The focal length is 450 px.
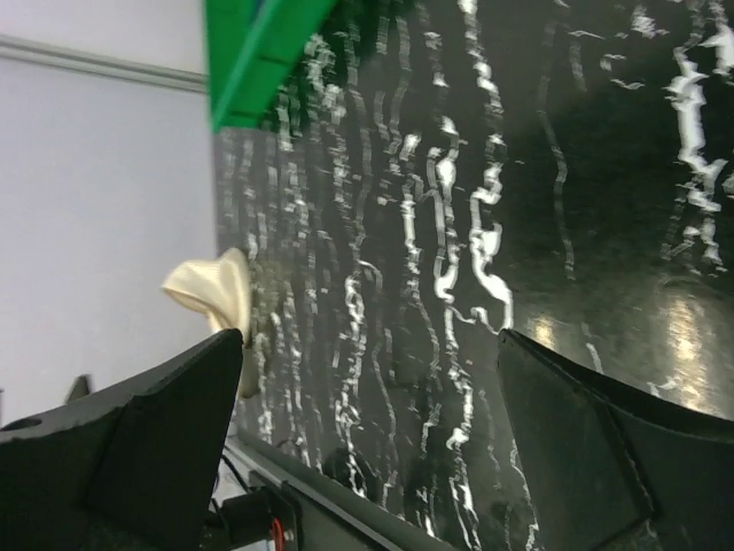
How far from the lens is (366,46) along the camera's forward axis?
0.383m

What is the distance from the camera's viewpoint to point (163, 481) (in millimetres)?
94

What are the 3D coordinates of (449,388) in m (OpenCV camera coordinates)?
(0.053, 0.073, 0.305)

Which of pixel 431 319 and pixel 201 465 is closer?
pixel 201 465

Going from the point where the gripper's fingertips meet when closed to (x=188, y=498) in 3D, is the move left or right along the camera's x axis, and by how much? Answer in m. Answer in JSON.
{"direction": "left", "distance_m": 0.042}

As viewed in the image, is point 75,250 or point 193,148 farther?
point 193,148

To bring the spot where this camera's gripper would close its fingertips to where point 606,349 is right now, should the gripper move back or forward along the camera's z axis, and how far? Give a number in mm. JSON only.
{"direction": "forward", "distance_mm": 59}

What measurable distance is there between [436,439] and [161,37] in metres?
0.857

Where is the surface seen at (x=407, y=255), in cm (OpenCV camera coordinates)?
(2.7, -1.9, 34.1)

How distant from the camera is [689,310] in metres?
0.178

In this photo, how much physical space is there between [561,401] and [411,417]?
0.257 m

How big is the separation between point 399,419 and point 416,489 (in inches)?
2.08

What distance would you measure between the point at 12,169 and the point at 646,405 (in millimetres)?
969

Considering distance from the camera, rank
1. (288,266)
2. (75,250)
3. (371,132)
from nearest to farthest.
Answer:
(371,132), (288,266), (75,250)

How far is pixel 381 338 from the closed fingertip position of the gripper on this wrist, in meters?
0.229

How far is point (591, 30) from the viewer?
21.0 cm

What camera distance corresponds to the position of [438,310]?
0.312 meters

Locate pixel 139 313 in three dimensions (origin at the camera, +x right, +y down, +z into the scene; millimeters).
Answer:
(-429, 62, 824)

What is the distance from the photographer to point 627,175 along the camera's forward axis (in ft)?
0.648

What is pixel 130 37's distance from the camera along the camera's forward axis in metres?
0.800

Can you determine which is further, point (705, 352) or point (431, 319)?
point (431, 319)

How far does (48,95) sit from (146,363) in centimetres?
51.0

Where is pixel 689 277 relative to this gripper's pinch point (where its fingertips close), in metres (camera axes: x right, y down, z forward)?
(0.129, -0.021, 0.028)

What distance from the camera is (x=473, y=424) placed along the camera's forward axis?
286 mm

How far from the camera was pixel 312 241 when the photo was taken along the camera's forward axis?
48.9cm

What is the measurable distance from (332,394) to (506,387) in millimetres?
341

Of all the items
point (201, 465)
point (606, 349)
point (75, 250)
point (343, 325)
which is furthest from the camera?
point (75, 250)
